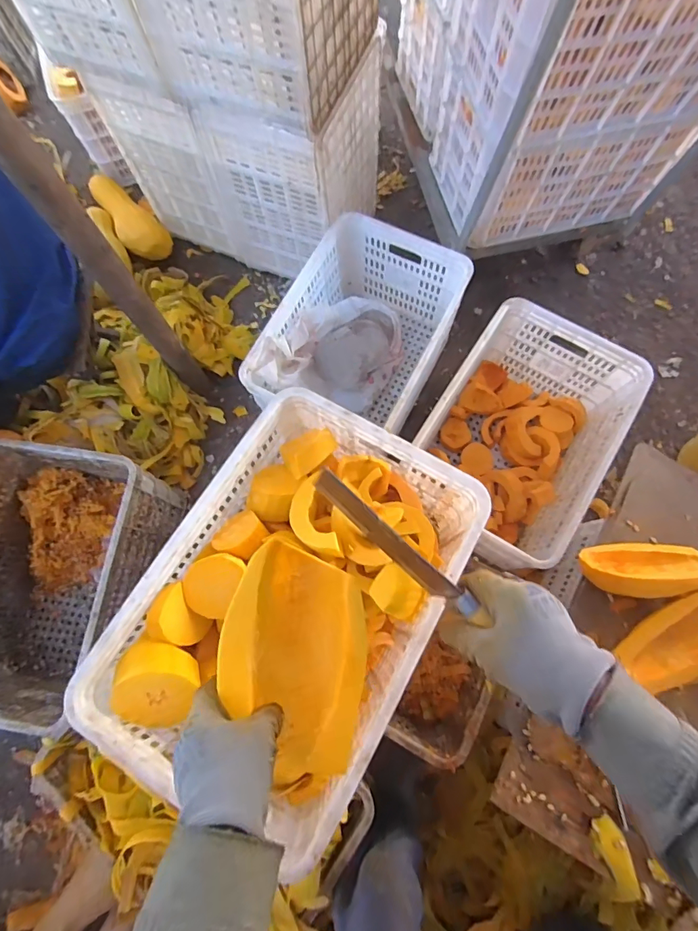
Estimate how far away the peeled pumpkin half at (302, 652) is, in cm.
43.5
